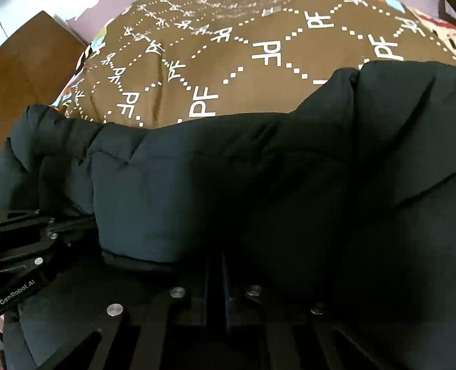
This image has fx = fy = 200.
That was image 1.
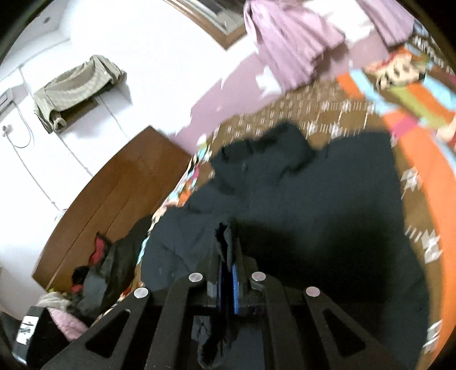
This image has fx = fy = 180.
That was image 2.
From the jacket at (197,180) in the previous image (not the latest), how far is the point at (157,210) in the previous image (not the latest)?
1.1in.
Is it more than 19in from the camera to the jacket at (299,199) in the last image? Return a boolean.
False
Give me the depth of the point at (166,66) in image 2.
35.7in.
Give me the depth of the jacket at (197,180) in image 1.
3.9in.
